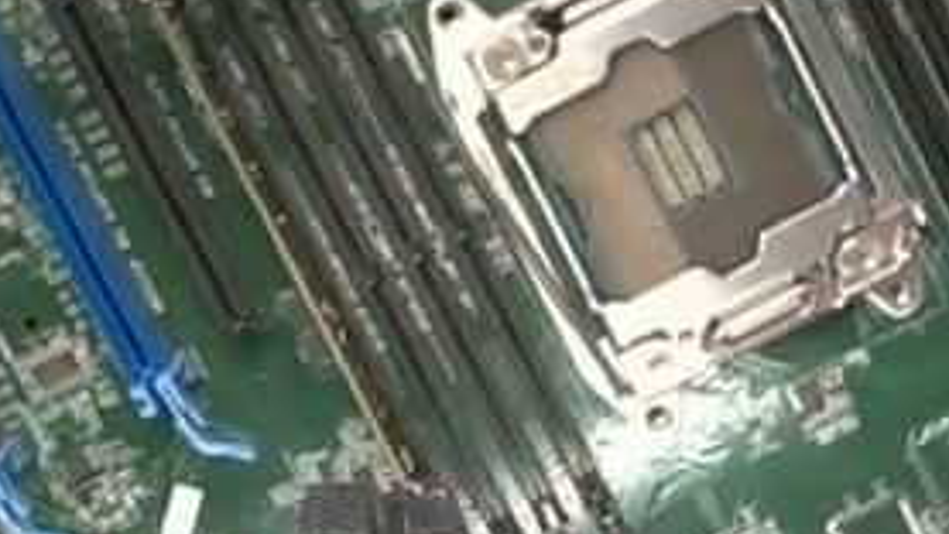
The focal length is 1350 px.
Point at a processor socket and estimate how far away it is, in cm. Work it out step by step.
Position in the image: (662, 121)
Opposite edges: (515, 232), (846, 66)
Size in the image = sqrt((846 - 515)**2 + (232 - 66)**2) = 370 px
True size ~ 7.6 cm
Distance = focal length * true size / size in the image = 1350 * 7.6 / 370 = 27.7 cm
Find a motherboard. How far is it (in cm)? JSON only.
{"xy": [474, 18], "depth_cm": 27.6}
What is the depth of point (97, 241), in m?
0.273
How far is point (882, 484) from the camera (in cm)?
28.0
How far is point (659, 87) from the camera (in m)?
0.274
